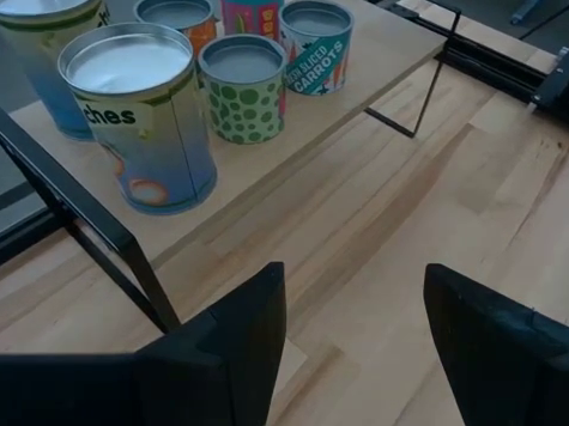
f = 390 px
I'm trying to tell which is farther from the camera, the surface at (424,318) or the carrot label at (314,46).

The surface at (424,318)

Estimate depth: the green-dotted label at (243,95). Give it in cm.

27cm

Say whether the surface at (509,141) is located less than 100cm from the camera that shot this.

Yes

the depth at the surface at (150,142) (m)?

0.22m

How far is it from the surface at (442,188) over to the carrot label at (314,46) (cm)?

27cm

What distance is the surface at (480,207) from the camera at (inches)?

18in

